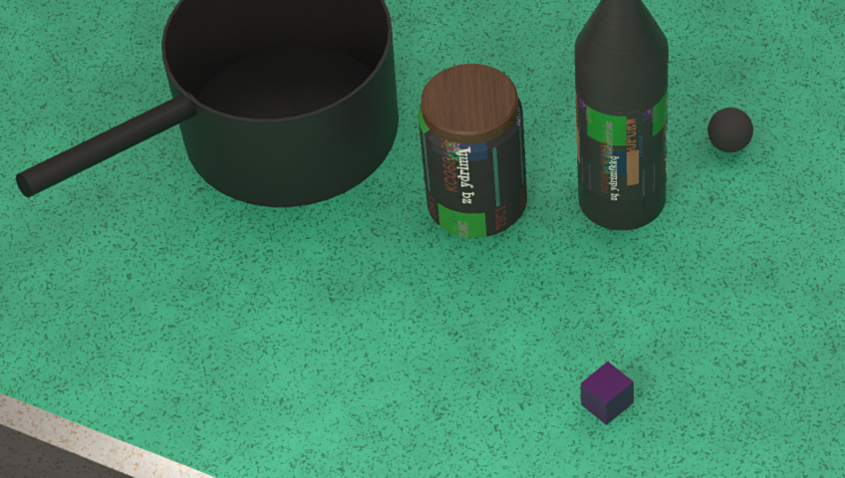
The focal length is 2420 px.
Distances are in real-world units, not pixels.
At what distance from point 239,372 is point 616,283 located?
32.5 cm

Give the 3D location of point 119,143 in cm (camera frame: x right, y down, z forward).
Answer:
(-25.2, -7.9, 200.5)

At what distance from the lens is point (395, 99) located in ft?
6.978

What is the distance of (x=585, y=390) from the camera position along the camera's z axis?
193.5 centimetres

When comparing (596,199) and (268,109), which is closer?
(596,199)

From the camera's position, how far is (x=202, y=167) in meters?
2.120

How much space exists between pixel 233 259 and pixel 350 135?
0.480 feet

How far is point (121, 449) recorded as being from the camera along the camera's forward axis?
4.936 feet

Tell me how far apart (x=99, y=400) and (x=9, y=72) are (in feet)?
1.301

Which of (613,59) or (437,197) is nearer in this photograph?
(613,59)

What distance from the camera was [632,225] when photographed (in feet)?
6.774

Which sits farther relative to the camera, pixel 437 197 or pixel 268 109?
pixel 268 109

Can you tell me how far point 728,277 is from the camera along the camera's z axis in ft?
6.658

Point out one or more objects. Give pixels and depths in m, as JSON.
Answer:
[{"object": "block", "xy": [607, 392], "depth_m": 1.926}, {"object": "jar", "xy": [472, 150], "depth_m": 1.982}]

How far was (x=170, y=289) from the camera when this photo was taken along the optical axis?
2.062 meters

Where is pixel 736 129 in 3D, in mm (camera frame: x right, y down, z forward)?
(271, -94, 2087)

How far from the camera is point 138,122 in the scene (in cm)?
201.7

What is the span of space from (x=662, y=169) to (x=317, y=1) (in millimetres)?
365
